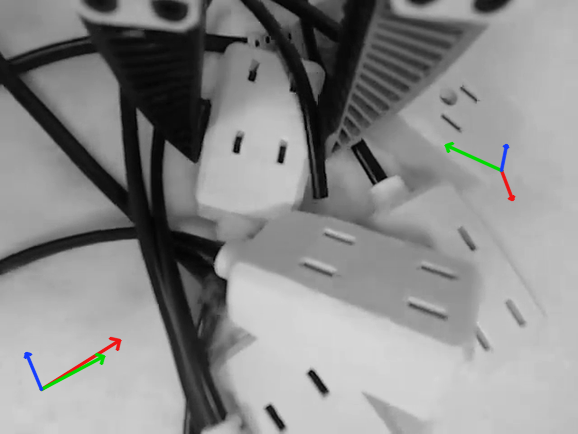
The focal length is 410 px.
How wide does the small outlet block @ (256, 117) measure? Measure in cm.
2.6cm
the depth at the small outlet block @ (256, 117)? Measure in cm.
10.9cm
